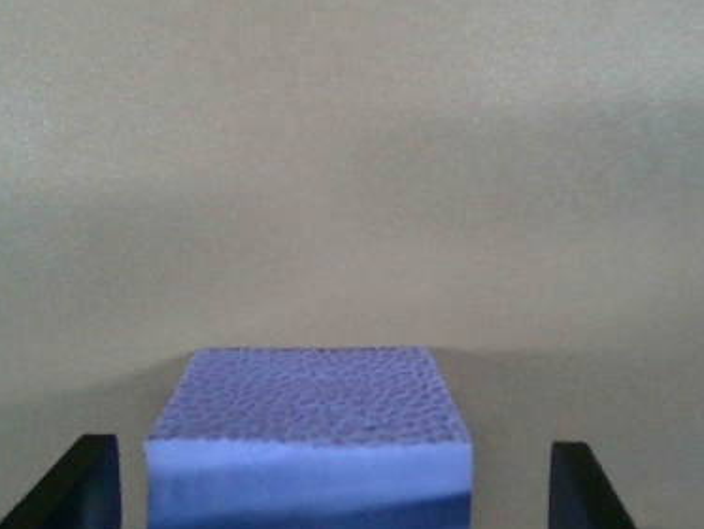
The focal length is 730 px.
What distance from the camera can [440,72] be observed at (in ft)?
0.589

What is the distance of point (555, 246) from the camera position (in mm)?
188

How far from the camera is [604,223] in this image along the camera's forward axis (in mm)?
187

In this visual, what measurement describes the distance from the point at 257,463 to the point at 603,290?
0.344 feet

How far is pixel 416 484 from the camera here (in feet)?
0.432

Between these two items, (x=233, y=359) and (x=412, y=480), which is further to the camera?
(x=233, y=359)

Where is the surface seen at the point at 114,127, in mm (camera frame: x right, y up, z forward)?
(-58, 34, 178)

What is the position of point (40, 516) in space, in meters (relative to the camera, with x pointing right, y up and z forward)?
(-0.050, -0.040, 0.123)

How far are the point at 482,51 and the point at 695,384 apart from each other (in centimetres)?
10.5

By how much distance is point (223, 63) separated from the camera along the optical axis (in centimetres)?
17.7

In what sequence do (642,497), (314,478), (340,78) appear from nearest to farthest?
1. (314,478)
2. (340,78)
3. (642,497)

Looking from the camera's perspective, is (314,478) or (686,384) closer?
(314,478)

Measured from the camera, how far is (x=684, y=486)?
0.653 ft

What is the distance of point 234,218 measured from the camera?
7.21 inches

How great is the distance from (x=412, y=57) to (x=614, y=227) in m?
0.068

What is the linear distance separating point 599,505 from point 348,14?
122 millimetres

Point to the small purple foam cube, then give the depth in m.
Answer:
(310, 486), 0.131 m

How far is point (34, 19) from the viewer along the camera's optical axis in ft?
0.570
